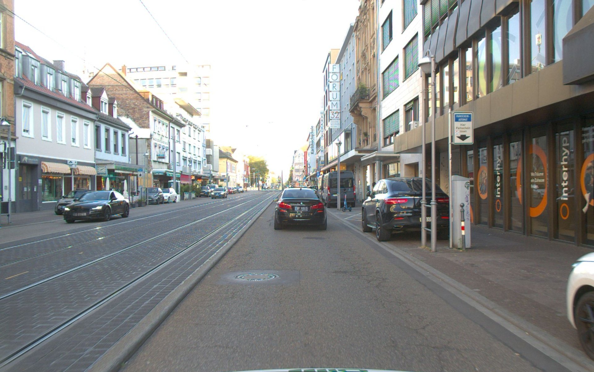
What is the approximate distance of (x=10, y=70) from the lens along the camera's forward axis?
1166 inches

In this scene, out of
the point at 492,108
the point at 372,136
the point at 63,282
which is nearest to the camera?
the point at 63,282

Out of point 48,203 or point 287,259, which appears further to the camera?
point 48,203

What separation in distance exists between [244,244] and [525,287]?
791cm

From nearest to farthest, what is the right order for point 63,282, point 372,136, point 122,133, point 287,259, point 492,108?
point 63,282 → point 287,259 → point 492,108 → point 372,136 → point 122,133

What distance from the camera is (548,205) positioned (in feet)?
44.0

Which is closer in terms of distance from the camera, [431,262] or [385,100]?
[431,262]

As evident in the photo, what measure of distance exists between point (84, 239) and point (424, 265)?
9902 millimetres

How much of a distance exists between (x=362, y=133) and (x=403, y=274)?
36.5 m

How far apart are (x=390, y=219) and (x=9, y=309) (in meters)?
9.32

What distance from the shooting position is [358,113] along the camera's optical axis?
142 ft

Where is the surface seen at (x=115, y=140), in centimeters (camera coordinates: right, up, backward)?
(-1789, 391, -4799)

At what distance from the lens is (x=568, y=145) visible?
1240 centimetres

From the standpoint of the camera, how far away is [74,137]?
1527 inches

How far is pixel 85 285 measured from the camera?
7.57 meters

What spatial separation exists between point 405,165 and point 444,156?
15.5ft

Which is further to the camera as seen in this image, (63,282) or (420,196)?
(420,196)

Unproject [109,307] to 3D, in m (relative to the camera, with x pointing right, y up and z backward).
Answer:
(-2.37, -1.46, -6.17)

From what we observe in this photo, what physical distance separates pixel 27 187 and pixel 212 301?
3103 cm

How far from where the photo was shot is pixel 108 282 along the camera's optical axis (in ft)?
25.8

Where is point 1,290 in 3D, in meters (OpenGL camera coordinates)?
(-4.41, -1.50, -7.33)

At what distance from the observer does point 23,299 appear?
6.77 metres

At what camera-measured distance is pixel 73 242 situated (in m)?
13.8
